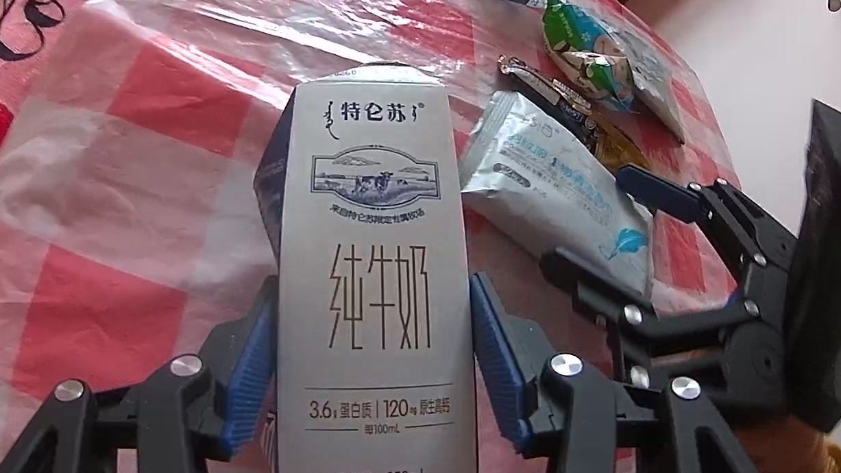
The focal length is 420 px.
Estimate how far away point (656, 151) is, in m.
0.300
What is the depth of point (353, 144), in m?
0.124
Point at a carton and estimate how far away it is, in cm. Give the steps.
Pixel: (377, 280)
Edge pixels: (277, 287), (468, 279)
Size in pixels = sqrt((468 - 277)**2 + (287 - 279)**2) = 191 px
Physical size ~ 5.1 cm
Distance = focal length * physical size / size in pixels = 420 * 5.1 / 191 = 11.2 cm
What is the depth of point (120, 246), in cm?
12.7
